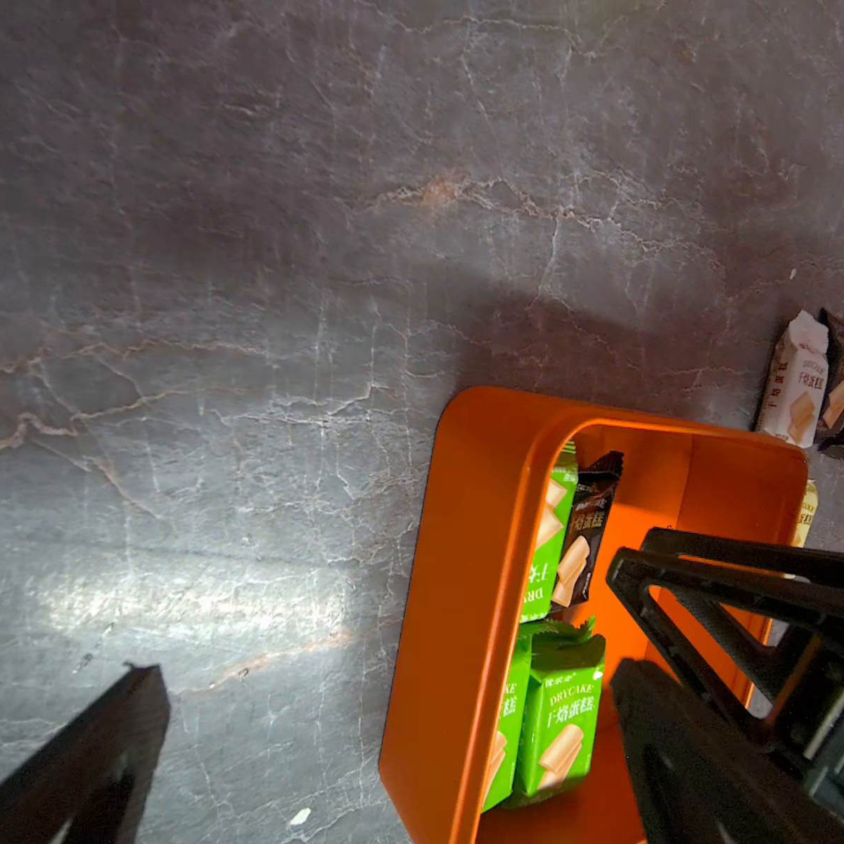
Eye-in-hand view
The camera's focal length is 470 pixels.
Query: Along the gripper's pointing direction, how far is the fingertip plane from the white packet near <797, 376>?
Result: Still 22.3 centimetres.
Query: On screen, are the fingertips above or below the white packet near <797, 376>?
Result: In the camera image, the fingertips are below the white packet near <797, 376>.
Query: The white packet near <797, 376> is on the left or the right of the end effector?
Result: My answer: right.
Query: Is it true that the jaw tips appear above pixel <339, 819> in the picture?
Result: Yes.
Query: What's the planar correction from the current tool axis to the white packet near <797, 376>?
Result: It's 26.4 centimetres to the right and 2.8 centimetres down.
